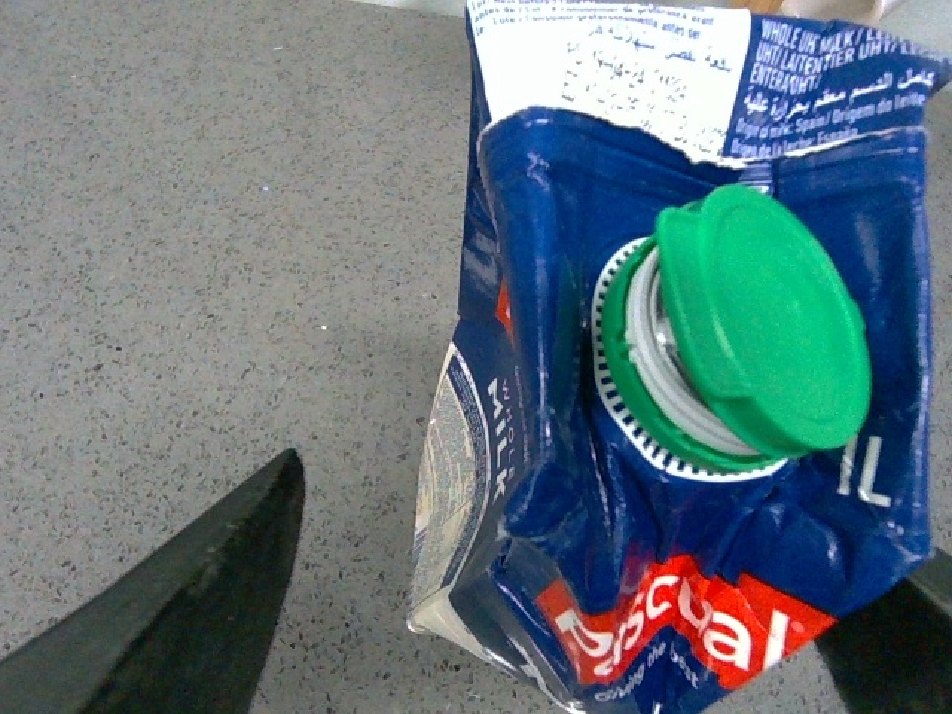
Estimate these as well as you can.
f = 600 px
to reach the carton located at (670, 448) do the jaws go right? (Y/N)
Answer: Y
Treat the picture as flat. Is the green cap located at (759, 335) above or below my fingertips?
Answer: above
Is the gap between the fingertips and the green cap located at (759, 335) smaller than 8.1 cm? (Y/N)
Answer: Y
